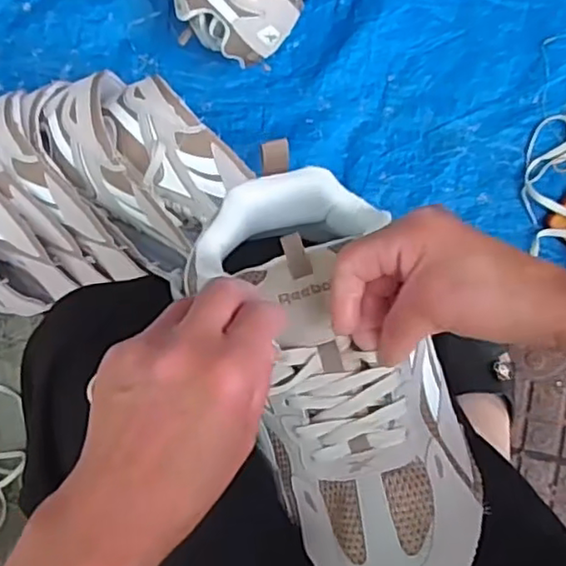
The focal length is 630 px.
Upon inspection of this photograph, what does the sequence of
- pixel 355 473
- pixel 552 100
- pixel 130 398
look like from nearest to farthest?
pixel 130 398, pixel 355 473, pixel 552 100

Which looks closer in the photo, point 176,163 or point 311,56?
point 176,163

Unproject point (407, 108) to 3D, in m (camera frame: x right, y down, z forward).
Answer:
(0.144, -0.202, 0.737)

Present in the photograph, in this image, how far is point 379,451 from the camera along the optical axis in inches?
13.03

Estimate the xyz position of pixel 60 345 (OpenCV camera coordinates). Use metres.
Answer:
(-0.125, 0.035, 0.354)

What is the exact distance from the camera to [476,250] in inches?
11.06

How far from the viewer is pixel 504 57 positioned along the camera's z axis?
728mm

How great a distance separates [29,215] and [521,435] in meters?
0.575

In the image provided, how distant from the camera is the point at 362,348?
12.79 inches

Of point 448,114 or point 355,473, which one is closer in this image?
point 355,473

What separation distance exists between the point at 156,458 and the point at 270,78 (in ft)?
1.969

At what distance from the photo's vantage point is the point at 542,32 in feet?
2.414

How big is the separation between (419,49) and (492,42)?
8.3 cm

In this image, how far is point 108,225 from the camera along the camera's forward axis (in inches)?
24.87

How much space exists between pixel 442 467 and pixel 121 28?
653 mm

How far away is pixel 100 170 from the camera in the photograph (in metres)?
0.615

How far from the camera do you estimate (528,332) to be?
0.284 metres

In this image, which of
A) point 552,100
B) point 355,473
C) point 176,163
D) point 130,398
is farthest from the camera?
point 552,100

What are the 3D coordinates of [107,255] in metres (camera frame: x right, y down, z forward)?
(-0.179, -0.027, 0.644)

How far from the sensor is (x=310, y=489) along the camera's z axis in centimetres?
34.9

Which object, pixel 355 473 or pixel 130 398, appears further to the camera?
pixel 355 473

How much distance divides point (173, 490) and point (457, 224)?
16.7 centimetres

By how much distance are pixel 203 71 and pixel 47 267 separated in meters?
0.303
